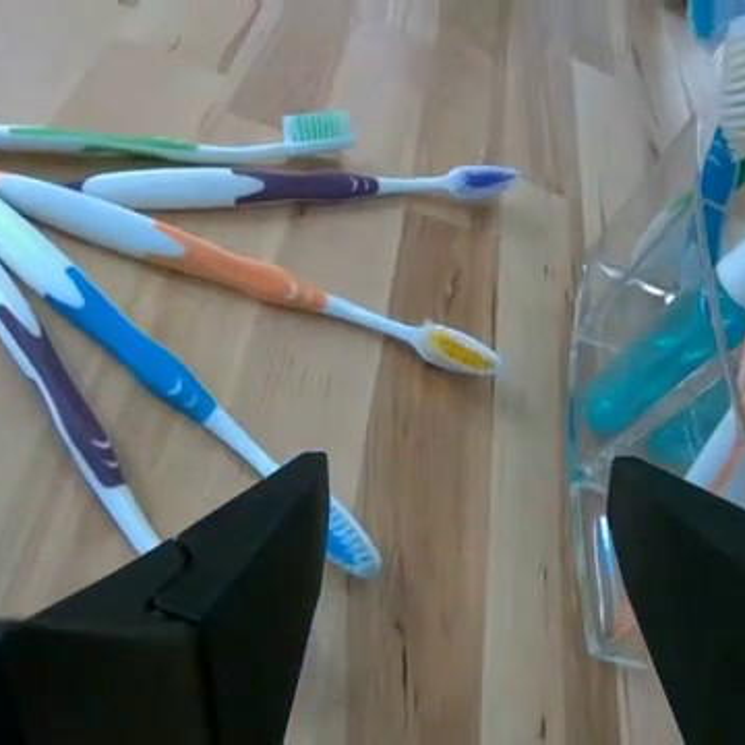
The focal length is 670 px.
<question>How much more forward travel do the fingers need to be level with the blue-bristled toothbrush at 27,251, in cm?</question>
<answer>10.6</answer>
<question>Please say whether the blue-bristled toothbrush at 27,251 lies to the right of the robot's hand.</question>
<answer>no</answer>
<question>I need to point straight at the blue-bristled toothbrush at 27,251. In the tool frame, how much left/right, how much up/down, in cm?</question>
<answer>left 13.0 and up 2.3</answer>
